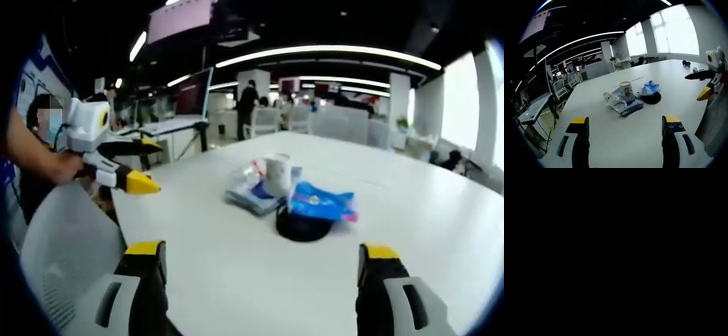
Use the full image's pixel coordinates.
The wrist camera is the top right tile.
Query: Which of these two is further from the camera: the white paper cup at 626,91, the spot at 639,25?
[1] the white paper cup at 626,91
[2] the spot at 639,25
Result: [2]
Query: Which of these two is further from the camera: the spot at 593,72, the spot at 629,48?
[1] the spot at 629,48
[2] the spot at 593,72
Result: [1]
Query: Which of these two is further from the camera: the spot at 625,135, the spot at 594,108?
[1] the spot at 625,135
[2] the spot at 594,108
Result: [2]
